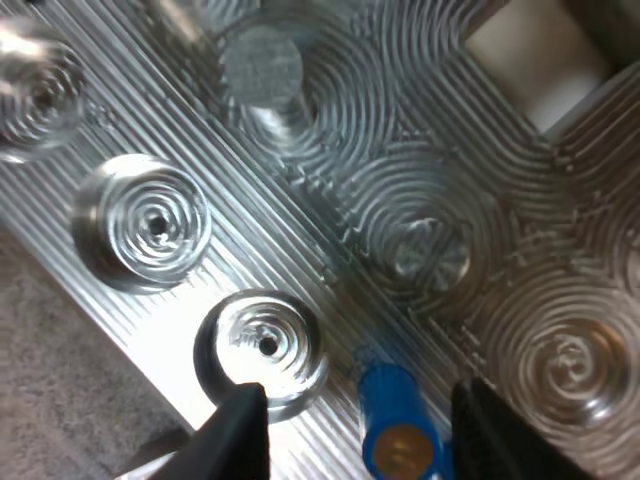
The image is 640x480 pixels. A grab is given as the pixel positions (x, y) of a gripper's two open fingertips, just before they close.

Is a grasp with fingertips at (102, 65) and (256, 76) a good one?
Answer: No

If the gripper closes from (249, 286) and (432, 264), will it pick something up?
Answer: No

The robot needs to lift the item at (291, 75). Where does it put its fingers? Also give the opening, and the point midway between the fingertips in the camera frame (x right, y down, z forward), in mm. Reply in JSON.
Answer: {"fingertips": [[221, 137], [343, 55]], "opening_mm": 39, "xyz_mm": [-12, -41, 162]}

